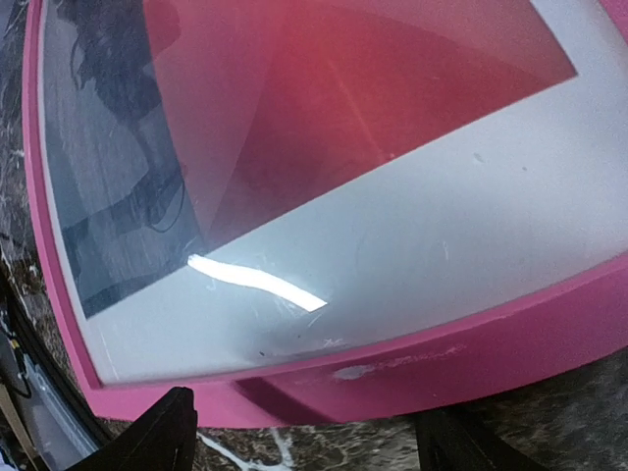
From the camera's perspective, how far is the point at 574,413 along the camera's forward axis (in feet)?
0.235

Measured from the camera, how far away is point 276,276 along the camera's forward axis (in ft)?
0.373

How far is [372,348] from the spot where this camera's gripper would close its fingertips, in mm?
27

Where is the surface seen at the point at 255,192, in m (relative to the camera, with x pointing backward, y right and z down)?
(-0.115, -0.017, -0.015)

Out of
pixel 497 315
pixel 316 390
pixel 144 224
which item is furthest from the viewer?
pixel 144 224

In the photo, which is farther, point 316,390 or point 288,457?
point 288,457

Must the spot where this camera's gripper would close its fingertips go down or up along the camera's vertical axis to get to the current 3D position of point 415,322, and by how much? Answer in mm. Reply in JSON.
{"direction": "up", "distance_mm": 27}

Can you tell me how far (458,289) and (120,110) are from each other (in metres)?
0.172

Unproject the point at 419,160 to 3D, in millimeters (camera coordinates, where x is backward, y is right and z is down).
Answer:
(-89, 32, -21)

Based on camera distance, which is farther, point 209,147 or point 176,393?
point 209,147

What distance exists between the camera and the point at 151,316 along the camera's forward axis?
5.91 inches

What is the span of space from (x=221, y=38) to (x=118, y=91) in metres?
0.074

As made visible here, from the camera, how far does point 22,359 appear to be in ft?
1.129

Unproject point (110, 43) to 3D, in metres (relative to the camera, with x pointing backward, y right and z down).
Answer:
(-0.153, -0.115, -0.114)

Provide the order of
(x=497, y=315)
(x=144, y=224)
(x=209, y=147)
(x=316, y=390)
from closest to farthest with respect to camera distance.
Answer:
(x=497, y=315) < (x=316, y=390) < (x=209, y=147) < (x=144, y=224)

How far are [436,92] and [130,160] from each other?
13.8 centimetres

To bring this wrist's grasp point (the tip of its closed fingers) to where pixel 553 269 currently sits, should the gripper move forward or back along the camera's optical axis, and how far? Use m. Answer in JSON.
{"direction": "back", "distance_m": 0.021}

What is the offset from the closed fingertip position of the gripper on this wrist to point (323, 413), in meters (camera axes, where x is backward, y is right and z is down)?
(-0.007, 0.006, 0.007)

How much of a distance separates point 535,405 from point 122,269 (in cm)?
19.0

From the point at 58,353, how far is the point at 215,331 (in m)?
0.245

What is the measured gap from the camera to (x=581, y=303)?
0.213ft

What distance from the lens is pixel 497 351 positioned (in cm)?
7.6

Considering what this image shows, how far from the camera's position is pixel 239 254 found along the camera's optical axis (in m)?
0.122

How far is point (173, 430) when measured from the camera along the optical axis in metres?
0.073

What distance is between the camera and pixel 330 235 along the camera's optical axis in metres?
0.104

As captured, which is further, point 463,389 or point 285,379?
point 285,379

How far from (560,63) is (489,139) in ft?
0.109
